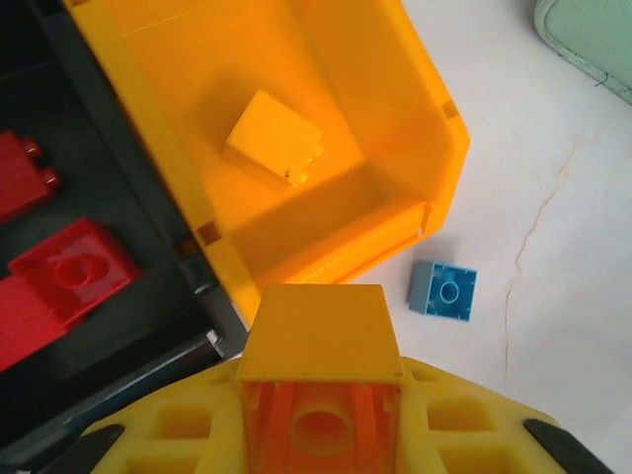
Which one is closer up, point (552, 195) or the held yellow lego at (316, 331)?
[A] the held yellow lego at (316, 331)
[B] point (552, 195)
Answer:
A
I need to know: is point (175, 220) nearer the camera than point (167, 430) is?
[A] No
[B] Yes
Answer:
A
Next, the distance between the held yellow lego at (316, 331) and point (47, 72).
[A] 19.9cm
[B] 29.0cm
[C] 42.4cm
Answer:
A
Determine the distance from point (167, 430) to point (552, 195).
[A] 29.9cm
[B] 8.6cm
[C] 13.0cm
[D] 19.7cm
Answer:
A
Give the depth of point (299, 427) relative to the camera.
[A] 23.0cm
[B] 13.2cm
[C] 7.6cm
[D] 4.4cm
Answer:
C
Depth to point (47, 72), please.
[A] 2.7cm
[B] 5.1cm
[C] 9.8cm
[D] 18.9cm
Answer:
D
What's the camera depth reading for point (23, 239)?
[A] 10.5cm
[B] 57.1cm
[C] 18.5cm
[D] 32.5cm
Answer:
C
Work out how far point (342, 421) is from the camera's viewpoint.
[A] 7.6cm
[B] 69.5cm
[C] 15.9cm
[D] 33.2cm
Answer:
A
